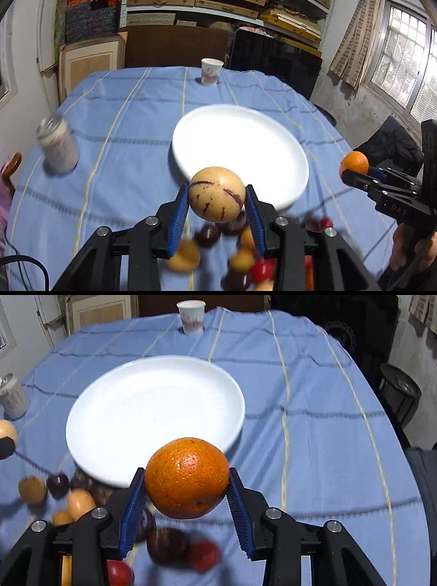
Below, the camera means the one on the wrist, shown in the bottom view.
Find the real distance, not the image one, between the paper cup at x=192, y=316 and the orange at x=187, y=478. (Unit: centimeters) About 49.9 centimeters.
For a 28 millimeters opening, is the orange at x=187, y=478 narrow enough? No.
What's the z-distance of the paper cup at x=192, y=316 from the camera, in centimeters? About 50.1 centimeters.
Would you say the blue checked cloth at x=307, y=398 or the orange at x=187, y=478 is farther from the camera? The blue checked cloth.
